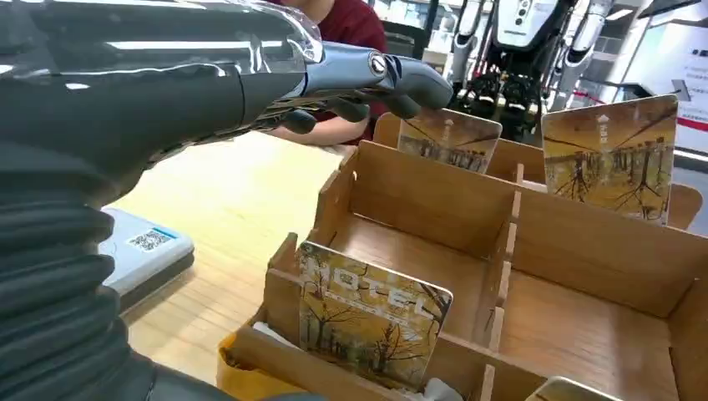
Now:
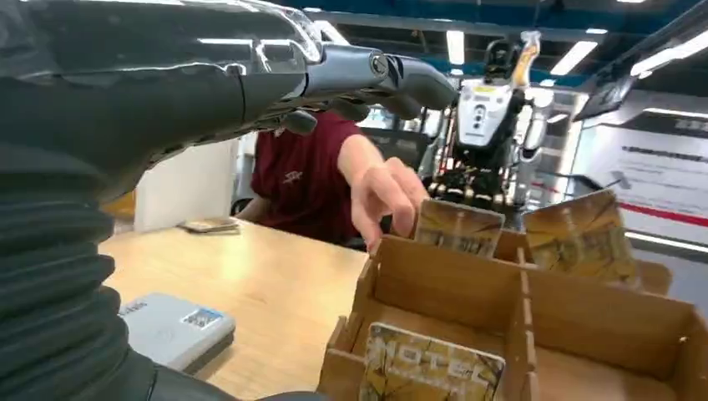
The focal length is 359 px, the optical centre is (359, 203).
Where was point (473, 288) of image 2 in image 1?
[462, 209]
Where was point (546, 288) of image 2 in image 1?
[550, 214]
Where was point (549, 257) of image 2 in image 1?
[564, 174]
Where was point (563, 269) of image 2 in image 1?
[577, 190]
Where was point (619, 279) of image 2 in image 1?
[641, 210]
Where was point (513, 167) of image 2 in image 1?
[556, 73]
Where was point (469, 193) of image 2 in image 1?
[501, 101]
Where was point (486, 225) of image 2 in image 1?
[480, 136]
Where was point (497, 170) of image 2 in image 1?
[536, 77]
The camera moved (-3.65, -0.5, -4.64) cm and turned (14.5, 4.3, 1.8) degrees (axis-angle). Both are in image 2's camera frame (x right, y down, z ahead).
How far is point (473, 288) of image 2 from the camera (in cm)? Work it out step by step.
Match in image 1: (462, 209)
Lens distortion: small
Without the rotation = (462, 209) rotated by (-14.5, -4.3, -1.8) degrees = (438, 298)
Parallax in x = 438 - 473 = -35 px
Pixels from centre = 438 - 359 = 79 px
Depth = (focal length · move right - pixels from centre · move ahead) / parallax = (359 · (-3.65) - 79 · (-4.64)) / (-35) = (-1310.35 - (-366.56)) / (-35) = -943.79 / (-35) = 27.0 cm
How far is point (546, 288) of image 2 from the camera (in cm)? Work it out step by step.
Match in image 1: (550, 214)
Lens distortion: small
Without the rotation = (550, 214) rotated by (-14.5, -4.3, -1.8) degrees = (525, 300)
Parallax in x = 525 - 546 = -21 px
Pixels from centre = 525 - 359 = 166 px
Depth = (focal length · move right - pixels from centre · move ahead) / parallax = (359 · (-3.65) - 166 · (-4.64)) / (-21) = (-1310.35 - (-770.24)) / (-21) = -540.11 / (-21) = 25.7 cm
